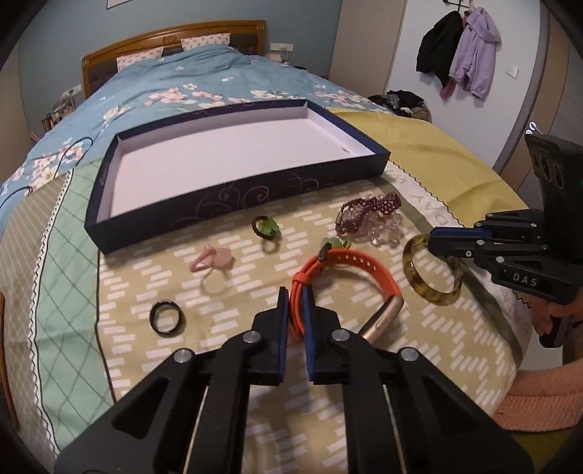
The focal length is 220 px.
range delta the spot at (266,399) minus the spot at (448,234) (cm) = -6.3
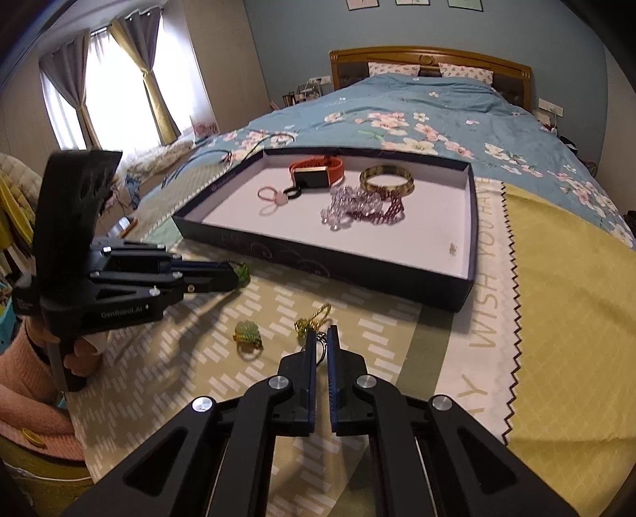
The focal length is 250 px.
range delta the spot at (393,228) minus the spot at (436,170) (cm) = -3.7
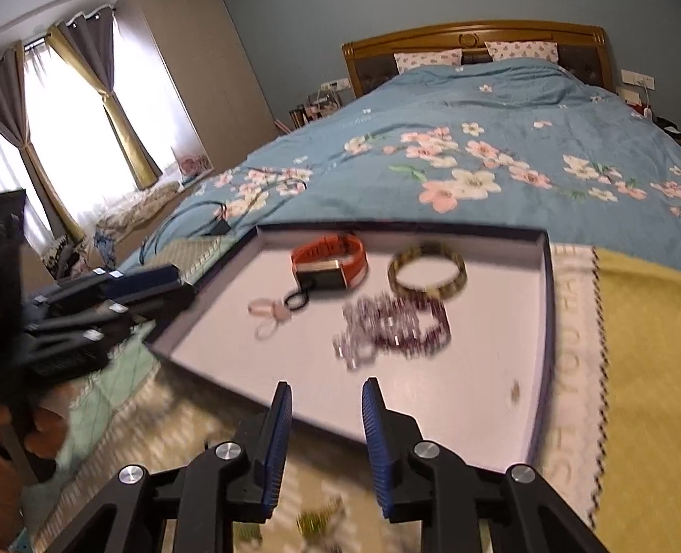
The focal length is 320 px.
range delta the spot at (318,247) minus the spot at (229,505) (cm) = 25.3
